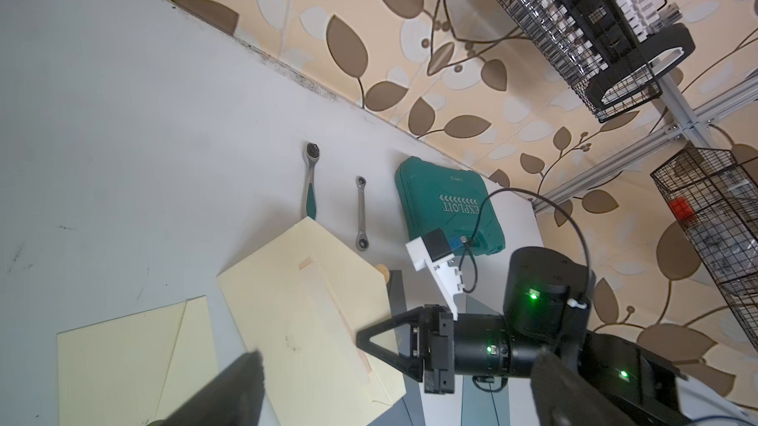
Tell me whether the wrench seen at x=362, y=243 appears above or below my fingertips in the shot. above
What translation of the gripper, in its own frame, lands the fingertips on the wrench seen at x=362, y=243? left 0.061 m, down 0.172 m and forward 0.335 m
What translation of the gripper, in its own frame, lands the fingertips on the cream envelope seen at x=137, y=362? left 0.252 m, down 0.156 m and forward 0.115 m
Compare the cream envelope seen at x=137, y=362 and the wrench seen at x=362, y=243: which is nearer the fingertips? cream envelope
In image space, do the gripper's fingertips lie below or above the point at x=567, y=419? above
